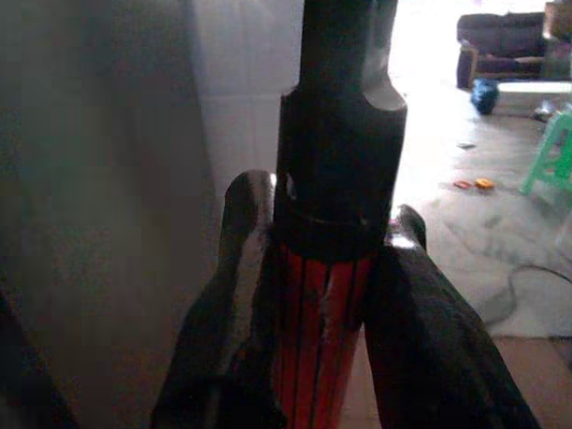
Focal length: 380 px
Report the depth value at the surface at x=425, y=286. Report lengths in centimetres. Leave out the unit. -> 6.7
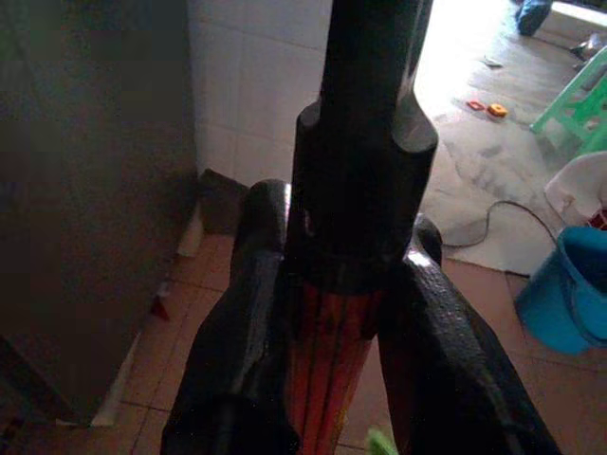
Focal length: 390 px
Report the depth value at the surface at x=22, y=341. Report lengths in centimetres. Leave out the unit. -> 39.9
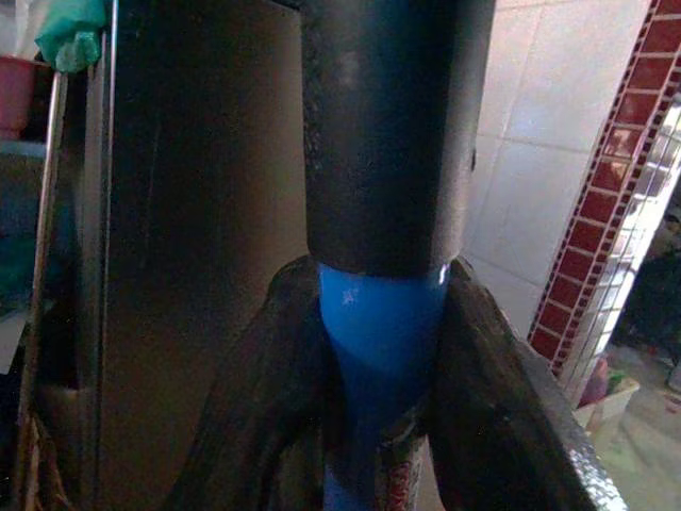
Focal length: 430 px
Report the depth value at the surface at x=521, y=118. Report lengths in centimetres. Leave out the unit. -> 79.7
